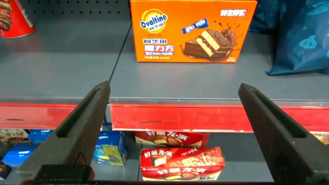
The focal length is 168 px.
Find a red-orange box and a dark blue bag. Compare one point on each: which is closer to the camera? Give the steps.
Red-orange box: pixel (182, 162), depth: about 47.2 cm
Dark blue bag: pixel (301, 36), depth: about 24.3 cm
Compare the depths: 24.3 < 47.2
Closer: dark blue bag
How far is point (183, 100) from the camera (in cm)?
23.3
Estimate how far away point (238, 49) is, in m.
0.27
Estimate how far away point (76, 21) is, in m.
0.43
